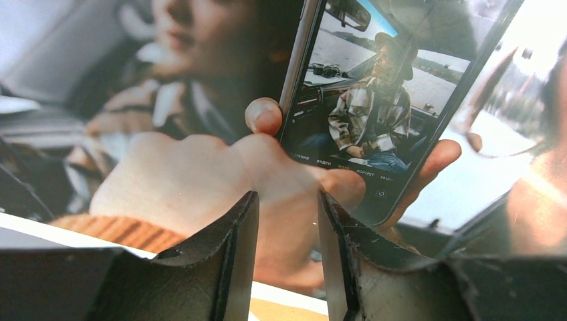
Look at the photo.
Where along the depth axis is point (193,71), counting from the camera in centimeters? Format: JSON
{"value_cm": 12.0}

Where along the depth axis is point (131,202), counting from the camera in centimeters? Format: JSON
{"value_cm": 16.7}

Where along the depth axis is point (71,164), counting from the camera in centimeters? Format: JSON
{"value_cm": 15.4}

Where along the depth axis is point (416,112), counting from the camera in centimeters? Format: JSON
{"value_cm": 12.2}

Where along the depth axis is point (439,58), counting from the camera in centimeters? Format: JSON
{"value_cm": 10.9}

Where along the depth axis is point (454,215), counting from the camera in centimeters? Format: JSON
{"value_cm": 15.1}

From this vantage point, how far off is point (536,242) in centimeters? Format: JSON
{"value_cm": 15.7}

